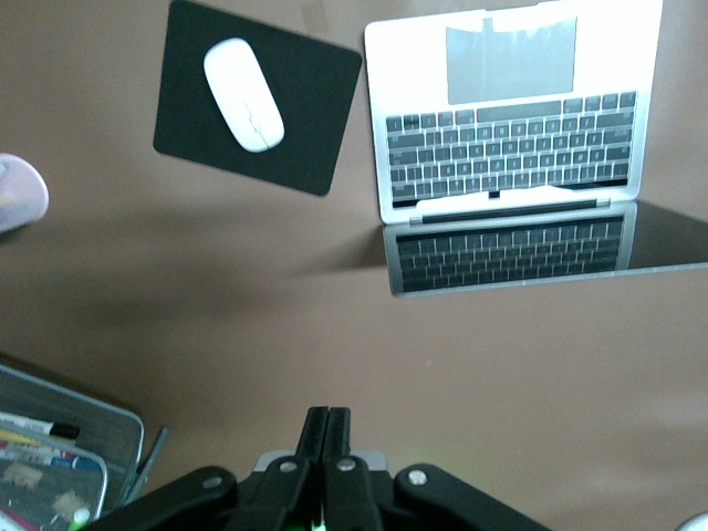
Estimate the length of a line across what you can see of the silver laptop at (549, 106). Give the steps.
Real size ≈ 30.0 cm
Endpoints: (373, 123), (649, 97)
Apparent size = √((649 − 373)² + (123 − 97)²) = 277 px
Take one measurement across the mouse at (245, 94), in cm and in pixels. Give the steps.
Real size ≈ 5.7 cm
Endpoints: (218, 106), (268, 85)
Apparent size = √((268 − 218)² + (106 − 85)²) = 54 px
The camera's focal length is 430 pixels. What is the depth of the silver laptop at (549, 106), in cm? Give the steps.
Depth = focal length × real size ÷ apparent size = 430 × 30.0 ÷ 277 = 46.6 cm
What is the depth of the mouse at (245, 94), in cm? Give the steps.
Depth = focal length × real size ÷ apparent size = 430 × 5.7 ÷ 54 = 45.4 cm
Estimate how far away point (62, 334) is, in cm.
56.9
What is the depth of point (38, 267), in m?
0.536
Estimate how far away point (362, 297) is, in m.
0.547
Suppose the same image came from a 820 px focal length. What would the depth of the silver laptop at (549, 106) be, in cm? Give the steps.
Depth = focal length × real size ÷ apparent size = 820 × 30.0 ÷ 277 = 88.8 cm
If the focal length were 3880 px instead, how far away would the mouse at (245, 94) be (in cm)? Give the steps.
Depth = focal length × real size ÷ apparent size = 3880 × 5.7 ÷ 54 = 409.6 cm
